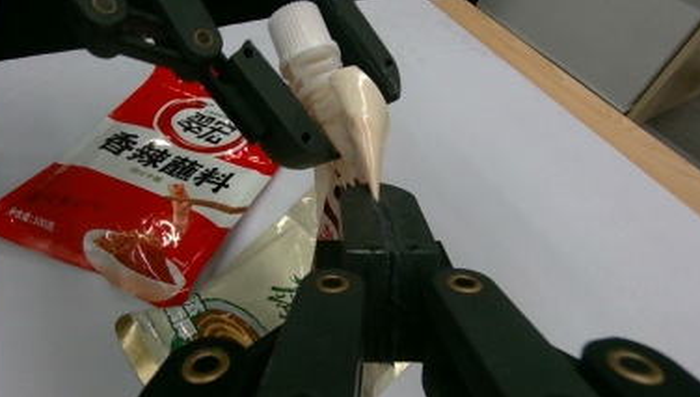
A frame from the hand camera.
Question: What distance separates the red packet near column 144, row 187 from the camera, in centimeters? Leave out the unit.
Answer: 28

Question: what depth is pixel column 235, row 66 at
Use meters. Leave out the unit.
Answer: 0.11

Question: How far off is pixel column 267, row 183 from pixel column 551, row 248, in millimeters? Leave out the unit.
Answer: 221

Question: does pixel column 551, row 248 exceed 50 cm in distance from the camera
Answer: no

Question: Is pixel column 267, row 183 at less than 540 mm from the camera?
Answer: yes

